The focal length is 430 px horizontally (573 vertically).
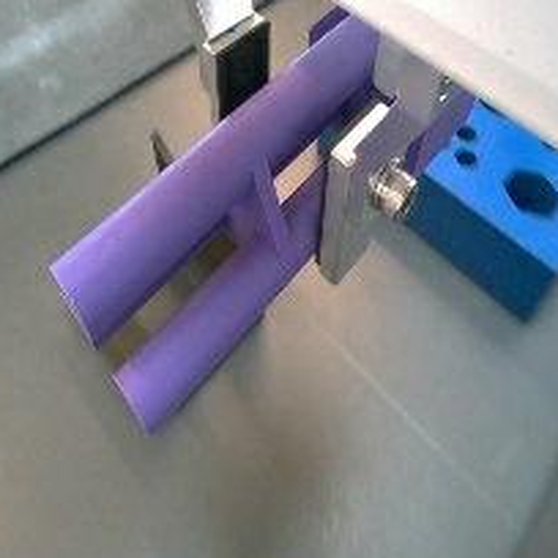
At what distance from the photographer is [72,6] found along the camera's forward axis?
1.524 feet

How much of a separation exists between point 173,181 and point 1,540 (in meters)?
0.265

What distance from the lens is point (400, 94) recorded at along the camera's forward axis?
104mm

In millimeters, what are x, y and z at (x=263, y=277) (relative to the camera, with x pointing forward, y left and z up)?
(114, 4, 0)

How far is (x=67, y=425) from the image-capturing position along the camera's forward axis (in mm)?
300

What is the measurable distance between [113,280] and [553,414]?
0.325 metres

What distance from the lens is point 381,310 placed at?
349mm

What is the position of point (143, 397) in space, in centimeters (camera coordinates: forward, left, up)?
(9.7, 3.1, -2.1)

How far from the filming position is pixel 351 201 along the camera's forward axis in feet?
0.356

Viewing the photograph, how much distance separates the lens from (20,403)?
0.307m

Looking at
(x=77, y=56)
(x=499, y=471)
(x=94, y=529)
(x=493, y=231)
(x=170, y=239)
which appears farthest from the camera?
(x=77, y=56)

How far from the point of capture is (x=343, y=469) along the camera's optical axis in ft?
0.942

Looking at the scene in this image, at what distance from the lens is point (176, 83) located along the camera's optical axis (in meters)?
0.504

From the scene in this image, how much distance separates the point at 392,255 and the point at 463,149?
3.57 inches

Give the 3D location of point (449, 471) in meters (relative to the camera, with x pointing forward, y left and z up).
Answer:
(0.286, -0.114, -0.097)

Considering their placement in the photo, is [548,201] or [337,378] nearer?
[337,378]

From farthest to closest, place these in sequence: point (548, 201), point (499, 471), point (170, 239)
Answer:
point (548, 201)
point (499, 471)
point (170, 239)

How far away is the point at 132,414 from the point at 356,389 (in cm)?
16.4

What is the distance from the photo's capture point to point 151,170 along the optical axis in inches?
16.92

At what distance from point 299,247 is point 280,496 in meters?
0.193

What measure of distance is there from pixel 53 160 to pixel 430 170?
14.62 inches

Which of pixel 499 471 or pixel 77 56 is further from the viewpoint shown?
pixel 77 56
